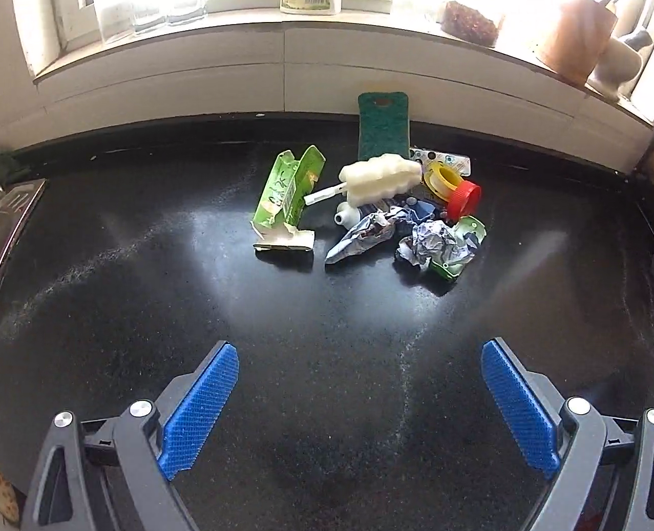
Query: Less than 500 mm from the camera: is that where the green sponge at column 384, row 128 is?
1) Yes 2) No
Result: 1
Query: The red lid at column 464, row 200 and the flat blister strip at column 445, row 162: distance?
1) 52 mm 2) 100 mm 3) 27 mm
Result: 2
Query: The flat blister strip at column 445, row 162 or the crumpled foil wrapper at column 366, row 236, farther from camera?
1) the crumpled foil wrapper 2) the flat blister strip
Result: 2
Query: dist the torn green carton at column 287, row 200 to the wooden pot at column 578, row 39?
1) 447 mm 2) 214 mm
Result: 1
